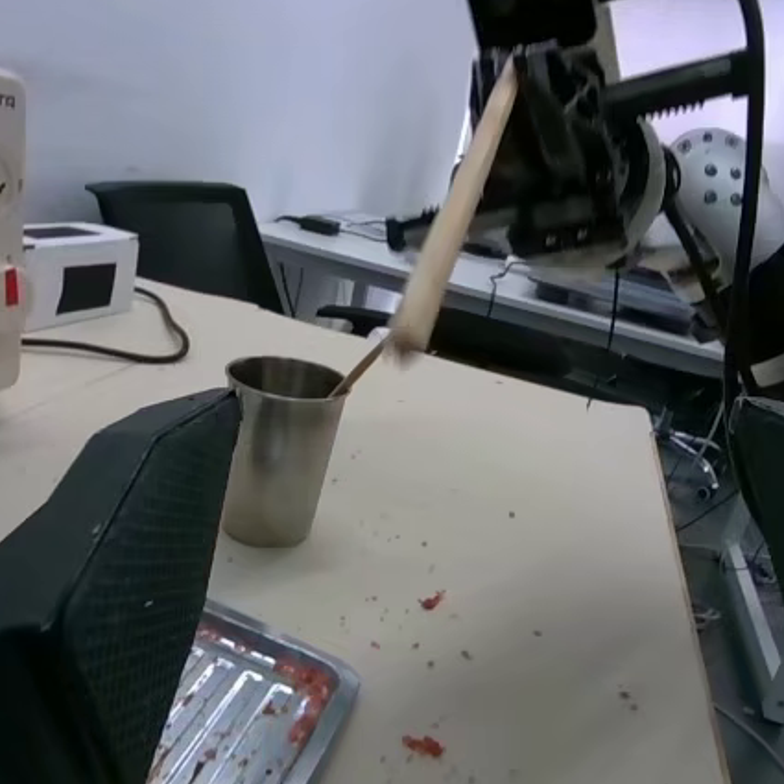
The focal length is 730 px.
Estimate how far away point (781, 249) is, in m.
0.329
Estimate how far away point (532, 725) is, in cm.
28.9
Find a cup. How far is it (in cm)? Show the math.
Pixel: (288, 412)
Edge pixels: (279, 545), (286, 359)
Apparent size = √((286 - 279)² + (545 - 359)²) = 186 px
Physical size ≈ 9.6 cm
Depth = focal length × physical size / apparent size = 730 × 9.6 / 186 = 37.7 cm
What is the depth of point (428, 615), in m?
0.345
